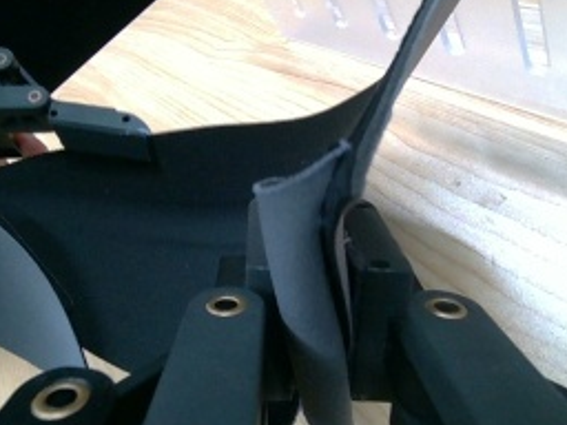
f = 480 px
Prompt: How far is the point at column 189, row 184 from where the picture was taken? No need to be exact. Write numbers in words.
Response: two hundred twelve millimetres

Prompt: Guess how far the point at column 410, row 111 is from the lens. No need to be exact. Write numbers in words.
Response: two hundred forty-nine millimetres

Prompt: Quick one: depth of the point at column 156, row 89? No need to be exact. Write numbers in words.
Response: three hundred eighty-six millimetres

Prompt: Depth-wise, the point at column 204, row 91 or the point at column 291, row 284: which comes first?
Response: the point at column 291, row 284

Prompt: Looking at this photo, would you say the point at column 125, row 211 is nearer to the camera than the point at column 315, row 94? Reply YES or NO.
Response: YES

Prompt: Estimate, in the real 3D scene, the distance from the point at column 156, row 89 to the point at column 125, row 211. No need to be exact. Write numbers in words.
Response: two hundred six millimetres

